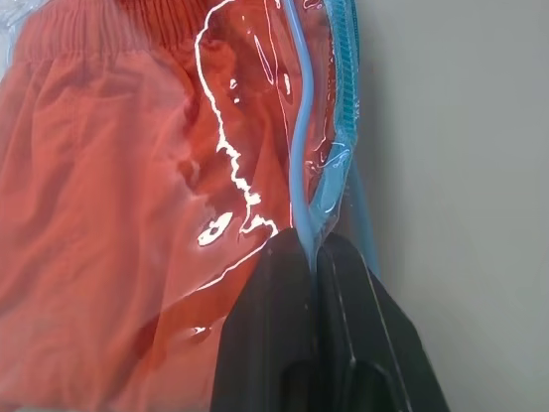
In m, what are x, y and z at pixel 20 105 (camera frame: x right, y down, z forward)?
(-0.113, -0.045, 0.173)

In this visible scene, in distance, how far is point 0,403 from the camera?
145 mm

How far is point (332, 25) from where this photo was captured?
11.4cm

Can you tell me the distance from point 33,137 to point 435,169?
0.161 metres

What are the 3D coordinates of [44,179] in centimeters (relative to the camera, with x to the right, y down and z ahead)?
(-9.4, -1.1, 15.8)

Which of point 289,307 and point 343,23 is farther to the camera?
point 343,23

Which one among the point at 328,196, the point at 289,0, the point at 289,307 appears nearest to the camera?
the point at 289,307

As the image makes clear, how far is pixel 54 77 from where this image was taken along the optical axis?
165 mm

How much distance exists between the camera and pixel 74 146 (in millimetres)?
155

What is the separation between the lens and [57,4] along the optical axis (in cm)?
17.2

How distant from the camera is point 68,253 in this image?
146mm

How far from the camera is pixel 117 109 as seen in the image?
153mm

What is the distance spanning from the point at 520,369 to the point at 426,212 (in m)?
0.053

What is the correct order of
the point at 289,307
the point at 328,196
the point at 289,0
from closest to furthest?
the point at 289,307
the point at 328,196
the point at 289,0

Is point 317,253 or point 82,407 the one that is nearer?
point 317,253

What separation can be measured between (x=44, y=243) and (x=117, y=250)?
0.038 metres

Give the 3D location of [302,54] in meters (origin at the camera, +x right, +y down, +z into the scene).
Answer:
(0.008, -0.046, 0.118)

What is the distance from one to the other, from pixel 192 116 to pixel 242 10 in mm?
44

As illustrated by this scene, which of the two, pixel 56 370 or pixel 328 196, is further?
pixel 56 370

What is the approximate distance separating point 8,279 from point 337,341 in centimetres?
15.1

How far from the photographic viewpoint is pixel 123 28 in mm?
160

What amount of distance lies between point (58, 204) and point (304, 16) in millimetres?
116

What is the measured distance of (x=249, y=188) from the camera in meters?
0.122
